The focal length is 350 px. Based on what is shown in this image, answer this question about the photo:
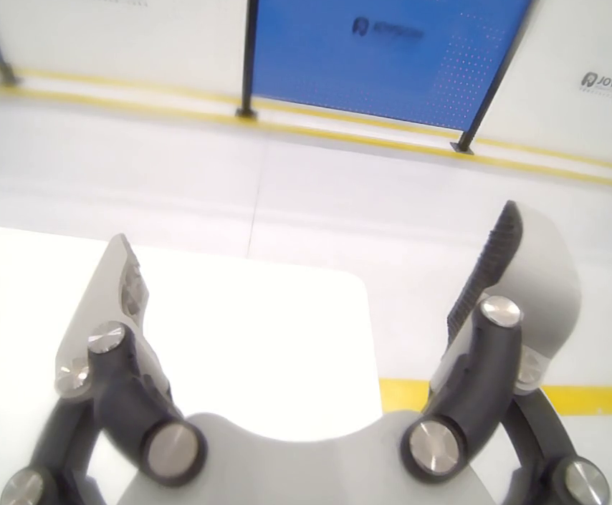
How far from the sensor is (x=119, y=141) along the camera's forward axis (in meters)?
1.65

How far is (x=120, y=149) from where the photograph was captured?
1.61m

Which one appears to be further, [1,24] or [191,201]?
[1,24]

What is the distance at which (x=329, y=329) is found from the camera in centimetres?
43.3

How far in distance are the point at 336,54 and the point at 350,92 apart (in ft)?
0.78

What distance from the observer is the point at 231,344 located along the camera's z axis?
40.2 cm

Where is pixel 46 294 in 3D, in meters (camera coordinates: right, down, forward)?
(-0.301, 0.048, 0.406)

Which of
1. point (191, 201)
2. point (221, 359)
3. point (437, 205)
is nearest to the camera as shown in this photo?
point (221, 359)

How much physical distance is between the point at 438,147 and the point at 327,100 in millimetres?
734

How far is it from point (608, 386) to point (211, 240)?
1.49 m

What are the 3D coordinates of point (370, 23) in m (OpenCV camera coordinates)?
(0.335, -1.196, 1.660)

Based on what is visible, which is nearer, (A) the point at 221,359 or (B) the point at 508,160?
(A) the point at 221,359

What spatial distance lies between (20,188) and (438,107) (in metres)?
2.15

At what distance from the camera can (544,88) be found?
186.7 cm

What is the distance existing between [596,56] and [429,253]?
1.60 metres

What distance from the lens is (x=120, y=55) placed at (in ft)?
5.95

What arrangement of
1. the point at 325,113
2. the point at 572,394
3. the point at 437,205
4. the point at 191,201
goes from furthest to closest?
the point at 325,113, the point at 437,205, the point at 191,201, the point at 572,394

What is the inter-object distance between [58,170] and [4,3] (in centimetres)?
108.5

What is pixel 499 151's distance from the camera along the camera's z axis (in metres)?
2.12

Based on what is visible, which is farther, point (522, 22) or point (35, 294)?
point (522, 22)

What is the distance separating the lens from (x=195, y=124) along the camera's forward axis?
72.05 inches

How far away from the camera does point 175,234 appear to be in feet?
4.36

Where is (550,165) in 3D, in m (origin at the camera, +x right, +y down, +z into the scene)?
(1.604, -0.563, 2.115)
